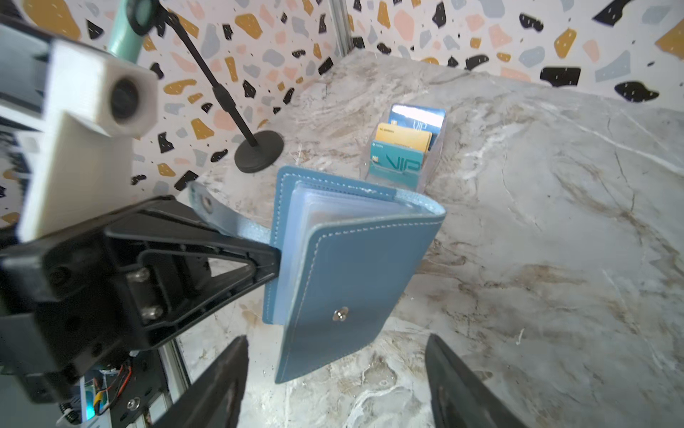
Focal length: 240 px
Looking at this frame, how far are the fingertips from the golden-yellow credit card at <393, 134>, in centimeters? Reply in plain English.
Straight-line range from the fingertips to the golden-yellow credit card at <393, 134>: 34.4 cm.
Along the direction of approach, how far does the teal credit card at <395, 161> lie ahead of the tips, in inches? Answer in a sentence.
For the fingertips to be even with the teal credit card at <395, 161>, the arm must advance 11.9 in.
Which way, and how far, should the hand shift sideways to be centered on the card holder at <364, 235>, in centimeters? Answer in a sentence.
To be in line with the card holder at <364, 235>, the fingertips should slide 1.2 cm to the right.
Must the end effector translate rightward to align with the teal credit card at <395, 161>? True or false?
True.
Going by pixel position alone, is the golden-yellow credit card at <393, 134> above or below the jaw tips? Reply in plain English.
The golden-yellow credit card at <393, 134> appears above the jaw tips in the picture.
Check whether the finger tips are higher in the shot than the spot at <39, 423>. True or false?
True.
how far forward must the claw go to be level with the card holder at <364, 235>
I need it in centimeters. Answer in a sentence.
Projected onto the approach axis, the distance from the fingertips to the card holder at <364, 235> comes to 1.9 cm.
